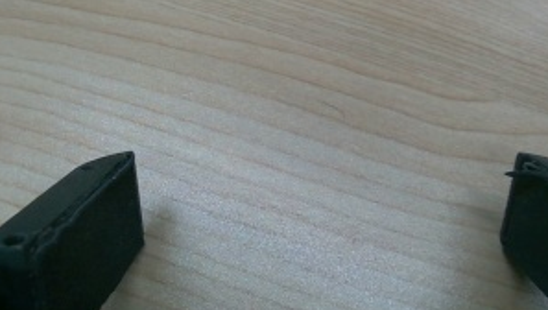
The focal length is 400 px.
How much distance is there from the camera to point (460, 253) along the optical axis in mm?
96

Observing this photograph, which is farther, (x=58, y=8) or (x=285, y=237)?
(x=58, y=8)

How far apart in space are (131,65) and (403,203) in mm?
89

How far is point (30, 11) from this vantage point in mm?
133

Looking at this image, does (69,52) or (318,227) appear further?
(69,52)

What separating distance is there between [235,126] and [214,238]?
1.25 inches

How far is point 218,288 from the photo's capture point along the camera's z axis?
0.312 feet

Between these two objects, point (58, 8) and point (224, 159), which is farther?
point (58, 8)

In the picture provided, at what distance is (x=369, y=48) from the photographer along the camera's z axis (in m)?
0.12

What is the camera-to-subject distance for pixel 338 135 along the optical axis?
11.1 centimetres

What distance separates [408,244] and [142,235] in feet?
0.21

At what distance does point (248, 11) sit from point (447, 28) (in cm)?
6.4

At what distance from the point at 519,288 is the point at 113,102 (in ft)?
0.38

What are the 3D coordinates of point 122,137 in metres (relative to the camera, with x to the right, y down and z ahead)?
(-0.042, -0.005, 0.113)

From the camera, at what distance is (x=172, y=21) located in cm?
13.0

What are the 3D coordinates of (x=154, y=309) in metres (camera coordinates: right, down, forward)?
(-0.028, 0.035, 0.094)

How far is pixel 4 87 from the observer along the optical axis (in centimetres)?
12.1

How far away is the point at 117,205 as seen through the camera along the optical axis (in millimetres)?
76

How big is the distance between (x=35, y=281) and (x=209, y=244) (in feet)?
0.16

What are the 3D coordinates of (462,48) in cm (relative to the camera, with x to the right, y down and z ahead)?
(5.8, -3.3, 12.2)

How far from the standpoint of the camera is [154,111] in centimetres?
11.6
